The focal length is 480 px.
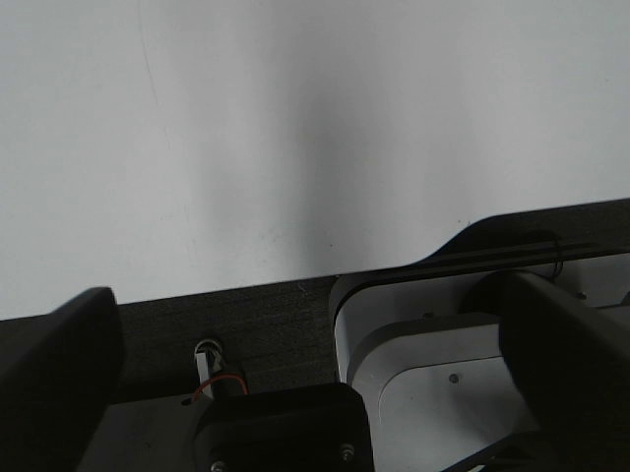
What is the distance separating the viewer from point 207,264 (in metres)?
0.294

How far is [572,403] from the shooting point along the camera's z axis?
0.097m

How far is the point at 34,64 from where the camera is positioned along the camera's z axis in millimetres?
278

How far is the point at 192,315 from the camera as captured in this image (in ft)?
3.851

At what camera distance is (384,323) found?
0.757 meters

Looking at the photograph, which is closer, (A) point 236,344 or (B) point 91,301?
(B) point 91,301

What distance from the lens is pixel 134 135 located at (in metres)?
0.284

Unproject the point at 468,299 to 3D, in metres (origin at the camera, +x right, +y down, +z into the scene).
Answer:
(0.238, 0.130, 0.749)

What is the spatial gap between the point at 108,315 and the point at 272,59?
8.09 inches

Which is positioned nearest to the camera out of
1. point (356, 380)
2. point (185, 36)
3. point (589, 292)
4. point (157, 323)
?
point (185, 36)

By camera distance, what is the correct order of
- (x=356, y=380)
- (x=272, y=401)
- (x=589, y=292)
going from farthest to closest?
(x=589, y=292)
(x=356, y=380)
(x=272, y=401)

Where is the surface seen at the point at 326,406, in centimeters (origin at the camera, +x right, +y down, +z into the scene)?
(0.5, 7.0, 17.7)

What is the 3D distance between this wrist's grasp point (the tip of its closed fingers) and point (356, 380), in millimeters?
406

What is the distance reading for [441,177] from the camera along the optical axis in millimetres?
294

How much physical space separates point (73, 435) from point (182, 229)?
199 mm

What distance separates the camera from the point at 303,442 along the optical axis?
175 millimetres

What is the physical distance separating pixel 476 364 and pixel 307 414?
14.12 inches

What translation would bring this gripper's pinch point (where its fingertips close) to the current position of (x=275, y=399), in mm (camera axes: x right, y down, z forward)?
(-14, 38, 64)

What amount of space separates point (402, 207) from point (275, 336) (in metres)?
0.957

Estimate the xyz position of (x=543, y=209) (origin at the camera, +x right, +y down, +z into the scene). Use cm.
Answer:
(14.9, -0.3, 31.7)

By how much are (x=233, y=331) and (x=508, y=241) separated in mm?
670

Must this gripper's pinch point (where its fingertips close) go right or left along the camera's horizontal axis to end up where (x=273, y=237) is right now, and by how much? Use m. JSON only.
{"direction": "left", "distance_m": 0.024}

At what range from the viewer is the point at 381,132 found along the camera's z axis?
0.290 metres

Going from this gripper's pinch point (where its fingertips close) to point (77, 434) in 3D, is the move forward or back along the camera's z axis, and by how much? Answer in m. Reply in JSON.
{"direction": "back", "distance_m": 0.021}

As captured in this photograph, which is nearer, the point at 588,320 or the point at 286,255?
the point at 588,320

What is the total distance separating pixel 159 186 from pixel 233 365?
3.263 feet

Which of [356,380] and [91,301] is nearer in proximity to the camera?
[91,301]
